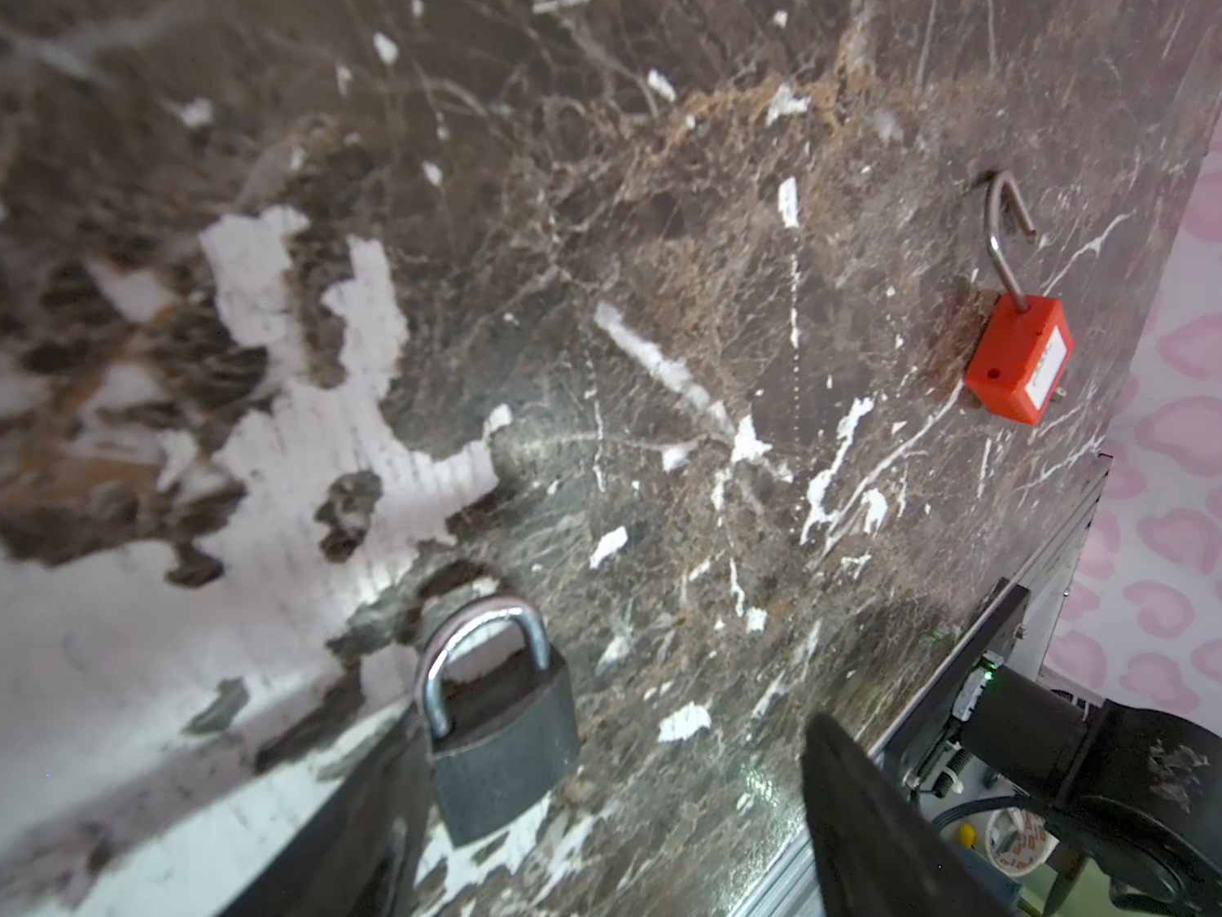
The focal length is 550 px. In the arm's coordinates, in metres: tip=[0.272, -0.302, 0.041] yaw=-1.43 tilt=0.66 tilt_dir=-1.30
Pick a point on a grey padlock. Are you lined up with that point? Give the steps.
Grey padlock: at (505, 726)
Going straight down, the gripper lands at: (533, 662)
Gap right in the image: about -0.009 m
Gap up in the image: about -0.007 m
Image right, in the arm's axes = (cos(yaw), sin(yaw)) = (cos(-1.43), sin(-1.43)) = (0.140, -0.990)
Image up, in the arm's axes = (-sin(yaw), cos(yaw)) = (0.990, 0.140)
Move = gap right * image right + gap up * image up = -0.009 * (0.140, -0.990) + (-0.007) * (0.990, 0.140) = (-0.008, 0.008) m
Goal = tip + move = (0.272, -0.302) + (-0.008, 0.008) = (0.264, -0.294) m
Length of the move = sqrt((-0.008)^2 + 0.008^2) = 0.011 m
Lined up (within 0.02 m)? 0.011 < 0.02, so yes
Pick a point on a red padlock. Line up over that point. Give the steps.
Red padlock: at (1026, 346)
Going straight down, the gripper lands at: (533, 662)
Gap right in the image: about 0.219 m
Gap up in the image: about 0.032 m
Image right, in the arm's axes = (cos(yaw), sin(yaw)) = (cos(-1.43), sin(-1.43)) = (0.140, -0.990)
Image up, in the arm's axes = (-sin(yaw), cos(yaw)) = (0.990, 0.140)
Move = gap right * image right + gap up * image up = 0.219 * (0.140, -0.990) + 0.032 * (0.990, 0.140) = (0.062, -0.212) m
Goal = tip + move = (0.272, -0.302) + (0.062, -0.212) = (0.334, -0.514) m
Length of the move = sqrt(0.062^2 + (-0.212)^2) = 0.221 m
Lined up before moving (within 0.02 m)? 0.221 >= 0.02, so no
